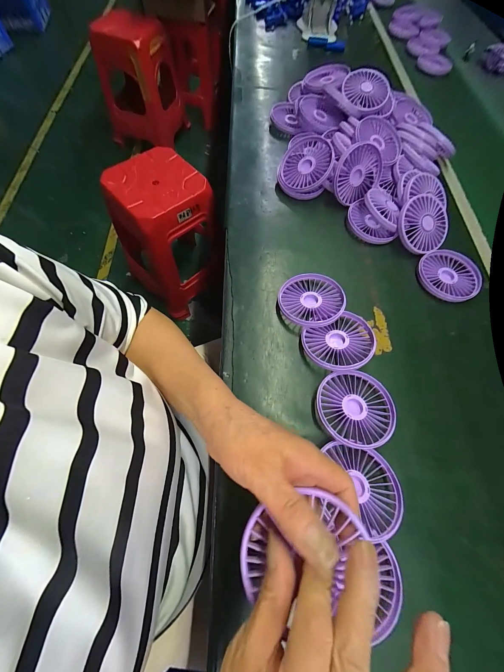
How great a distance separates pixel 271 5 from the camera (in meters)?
0.745

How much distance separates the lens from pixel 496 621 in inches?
8.93

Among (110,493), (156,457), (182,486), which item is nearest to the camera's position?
(110,493)

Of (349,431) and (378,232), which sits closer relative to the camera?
(349,431)

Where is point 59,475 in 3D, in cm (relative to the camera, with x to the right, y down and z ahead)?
(-11.1, 8.0, 14.5)

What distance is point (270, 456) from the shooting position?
168mm

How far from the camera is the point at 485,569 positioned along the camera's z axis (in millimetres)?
244

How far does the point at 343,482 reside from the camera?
0.181 m

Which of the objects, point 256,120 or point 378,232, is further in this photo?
point 256,120

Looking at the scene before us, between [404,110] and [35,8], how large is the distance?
6.307 ft

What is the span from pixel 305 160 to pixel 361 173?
0.316ft

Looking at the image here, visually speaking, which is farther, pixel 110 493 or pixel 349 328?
pixel 349 328

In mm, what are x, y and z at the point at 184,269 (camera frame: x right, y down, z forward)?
(-357, -352, 1326)

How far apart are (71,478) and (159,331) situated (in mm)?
166

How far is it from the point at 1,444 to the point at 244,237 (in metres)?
0.371

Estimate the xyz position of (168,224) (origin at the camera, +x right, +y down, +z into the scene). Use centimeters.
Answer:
(-25.2, -33.9, 76.4)

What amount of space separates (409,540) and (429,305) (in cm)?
29.4

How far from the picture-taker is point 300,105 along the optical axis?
1.660ft

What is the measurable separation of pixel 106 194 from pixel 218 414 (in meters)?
0.831

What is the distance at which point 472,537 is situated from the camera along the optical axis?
255mm

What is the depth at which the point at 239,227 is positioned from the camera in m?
0.414

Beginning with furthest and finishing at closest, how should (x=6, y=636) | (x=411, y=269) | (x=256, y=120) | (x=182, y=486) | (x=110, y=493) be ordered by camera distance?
1. (x=256, y=120)
2. (x=411, y=269)
3. (x=182, y=486)
4. (x=110, y=493)
5. (x=6, y=636)

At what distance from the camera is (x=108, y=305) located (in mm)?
243
